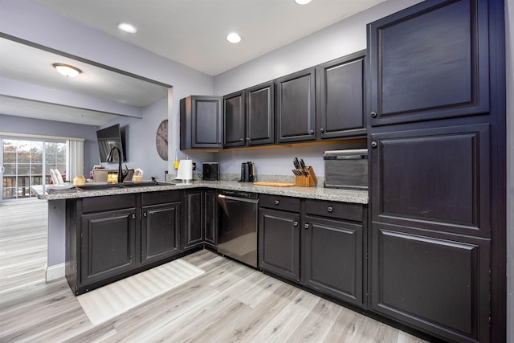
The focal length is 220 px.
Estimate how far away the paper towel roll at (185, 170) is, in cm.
290.4
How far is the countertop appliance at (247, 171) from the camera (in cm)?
309.6
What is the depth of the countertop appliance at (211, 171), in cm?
339.1
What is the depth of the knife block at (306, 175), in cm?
246.7
